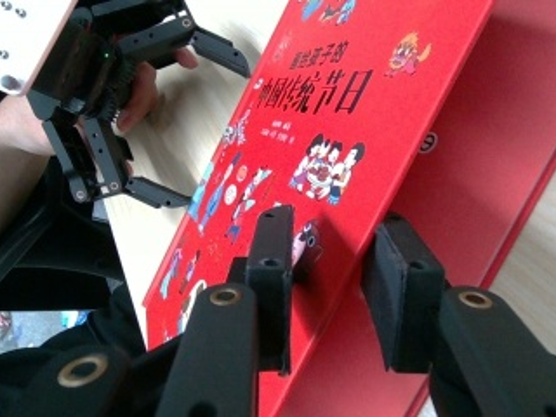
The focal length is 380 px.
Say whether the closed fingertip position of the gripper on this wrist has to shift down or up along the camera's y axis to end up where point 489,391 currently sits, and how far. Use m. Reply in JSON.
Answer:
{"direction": "down", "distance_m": 0.017}

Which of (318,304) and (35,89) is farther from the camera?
(35,89)

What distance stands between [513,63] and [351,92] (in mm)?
65

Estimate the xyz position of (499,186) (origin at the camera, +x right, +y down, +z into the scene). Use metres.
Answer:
(0.075, -0.007, 0.124)

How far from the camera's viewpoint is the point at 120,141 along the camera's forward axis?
274mm

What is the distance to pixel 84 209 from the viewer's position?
503mm

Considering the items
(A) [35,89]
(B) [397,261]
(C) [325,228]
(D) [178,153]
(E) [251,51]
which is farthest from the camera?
(D) [178,153]

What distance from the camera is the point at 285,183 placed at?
0.456 ft

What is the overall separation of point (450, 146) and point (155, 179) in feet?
0.752

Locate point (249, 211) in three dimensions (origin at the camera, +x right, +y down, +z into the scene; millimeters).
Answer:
(-12, 1, 164)

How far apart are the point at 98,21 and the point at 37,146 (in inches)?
4.98

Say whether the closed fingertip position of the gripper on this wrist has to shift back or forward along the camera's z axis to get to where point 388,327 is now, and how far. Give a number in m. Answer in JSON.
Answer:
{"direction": "back", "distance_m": 0.038}

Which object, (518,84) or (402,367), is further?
(518,84)

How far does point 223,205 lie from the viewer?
0.643ft

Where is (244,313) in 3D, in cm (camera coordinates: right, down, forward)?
(-0.6, 1.7, 6.3)

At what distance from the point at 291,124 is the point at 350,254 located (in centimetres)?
9.2

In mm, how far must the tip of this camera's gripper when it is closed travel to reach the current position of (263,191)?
54

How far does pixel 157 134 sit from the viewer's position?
0.317 metres

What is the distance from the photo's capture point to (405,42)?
0.100m

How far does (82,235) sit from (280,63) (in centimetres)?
40.2

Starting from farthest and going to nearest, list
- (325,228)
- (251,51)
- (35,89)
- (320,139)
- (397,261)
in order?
(251,51)
(35,89)
(320,139)
(325,228)
(397,261)

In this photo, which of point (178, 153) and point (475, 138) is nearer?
point (475, 138)

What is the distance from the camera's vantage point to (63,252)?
0.489 meters

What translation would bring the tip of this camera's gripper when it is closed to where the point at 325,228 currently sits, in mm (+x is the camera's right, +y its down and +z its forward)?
(-1, -1, -15)

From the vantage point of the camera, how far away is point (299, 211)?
0.374 feet

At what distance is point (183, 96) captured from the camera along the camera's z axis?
30.5 centimetres

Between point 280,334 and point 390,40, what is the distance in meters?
0.088
